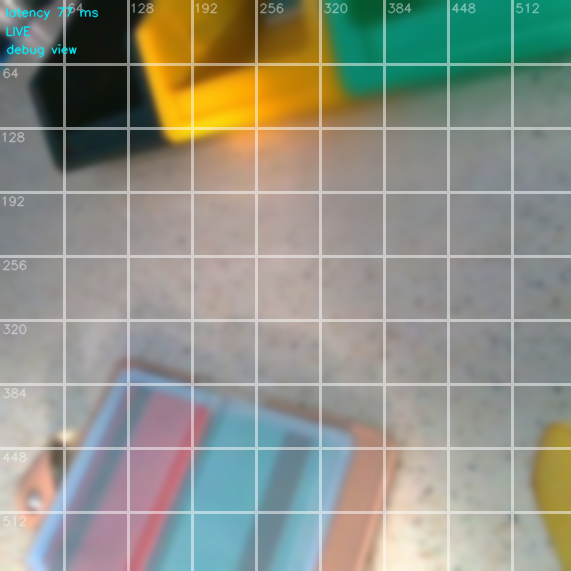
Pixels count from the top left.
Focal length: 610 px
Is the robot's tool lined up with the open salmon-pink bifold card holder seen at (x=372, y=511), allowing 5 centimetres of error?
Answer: No.
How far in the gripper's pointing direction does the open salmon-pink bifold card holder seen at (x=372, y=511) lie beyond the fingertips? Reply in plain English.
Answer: That'd be 6.5 centimetres.
